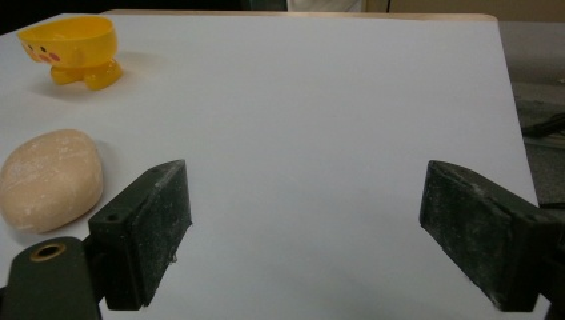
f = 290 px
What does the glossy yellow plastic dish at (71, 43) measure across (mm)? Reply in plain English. To grasp the glossy yellow plastic dish at (71, 43), the gripper must open about 78 mm.
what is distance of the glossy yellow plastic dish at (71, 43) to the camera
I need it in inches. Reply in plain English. From where the picture was taken, the glossy yellow plastic dish at (71, 43) is about 10.8 in away.
